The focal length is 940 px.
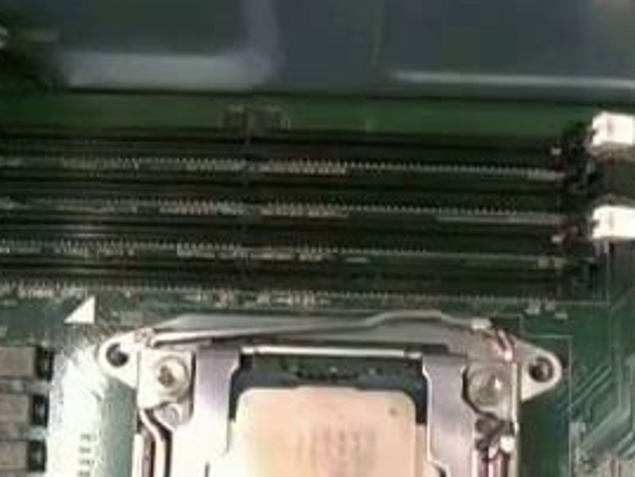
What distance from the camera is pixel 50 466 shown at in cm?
20.1

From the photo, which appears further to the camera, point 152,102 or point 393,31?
point 152,102

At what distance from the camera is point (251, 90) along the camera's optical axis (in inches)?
8.92

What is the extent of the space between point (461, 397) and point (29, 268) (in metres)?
0.10

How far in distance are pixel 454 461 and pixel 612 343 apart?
1.81 inches

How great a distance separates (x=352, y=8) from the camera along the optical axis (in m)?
0.19

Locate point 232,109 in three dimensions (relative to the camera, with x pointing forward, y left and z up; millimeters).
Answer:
(224, 20, 29)

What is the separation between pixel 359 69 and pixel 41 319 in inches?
3.57

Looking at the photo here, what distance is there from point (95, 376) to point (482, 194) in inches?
3.76

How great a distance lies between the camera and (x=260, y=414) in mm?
197

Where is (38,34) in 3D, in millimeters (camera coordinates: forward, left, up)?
(214, 61, 44)

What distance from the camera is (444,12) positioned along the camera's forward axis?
7.61 inches

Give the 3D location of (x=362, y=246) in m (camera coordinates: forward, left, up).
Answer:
(0.213, -0.010, -0.002)

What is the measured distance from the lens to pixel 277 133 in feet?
0.72

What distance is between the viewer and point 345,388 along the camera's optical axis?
198mm

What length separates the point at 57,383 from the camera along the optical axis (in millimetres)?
206

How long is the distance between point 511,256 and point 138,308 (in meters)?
0.09

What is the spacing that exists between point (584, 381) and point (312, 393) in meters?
0.06

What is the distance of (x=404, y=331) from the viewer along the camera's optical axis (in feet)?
0.68
